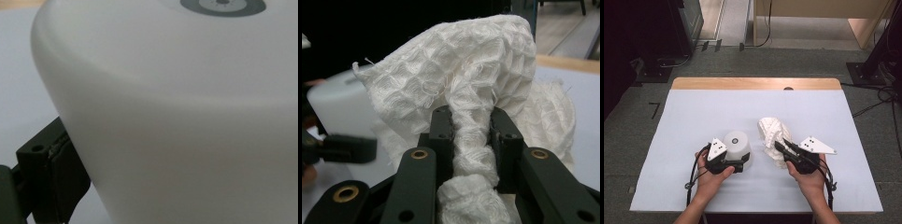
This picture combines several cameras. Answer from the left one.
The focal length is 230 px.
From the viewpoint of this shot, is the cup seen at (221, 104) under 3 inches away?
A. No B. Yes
B.
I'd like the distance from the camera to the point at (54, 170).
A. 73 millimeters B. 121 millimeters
A.
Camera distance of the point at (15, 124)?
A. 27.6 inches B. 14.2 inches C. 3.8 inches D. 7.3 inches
D.
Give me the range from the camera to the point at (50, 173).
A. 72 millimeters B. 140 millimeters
A.
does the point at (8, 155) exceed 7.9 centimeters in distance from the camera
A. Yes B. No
A.
